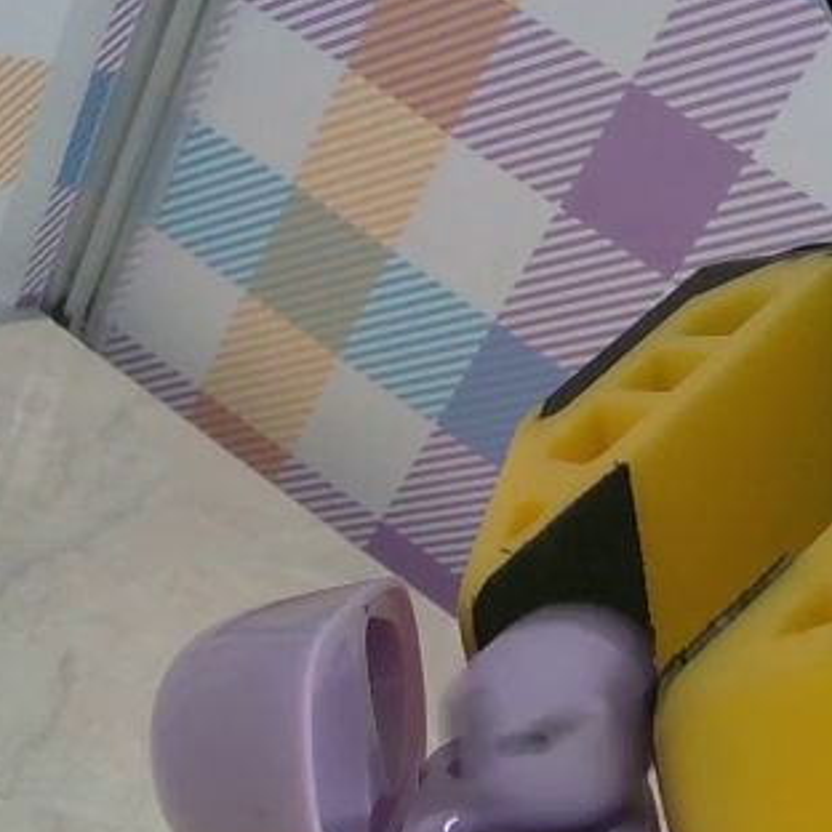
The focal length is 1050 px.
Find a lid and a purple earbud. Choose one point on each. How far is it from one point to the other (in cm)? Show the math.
Lid: pixel (289, 737), depth ≈ 6.5 cm
Purple earbud: pixel (550, 702), depth ≈ 7.6 cm
Difference in the image plane ≈ 1.6 cm
Depth difference = 7.6 - 6.5 = 1.1 cm
Total distance = √(difference in the image plane² + depth difference²) = √(1.6² + 1.1²) = 1.9 cm
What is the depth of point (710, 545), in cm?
10.9
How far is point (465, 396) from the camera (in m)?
0.74
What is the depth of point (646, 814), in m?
0.08
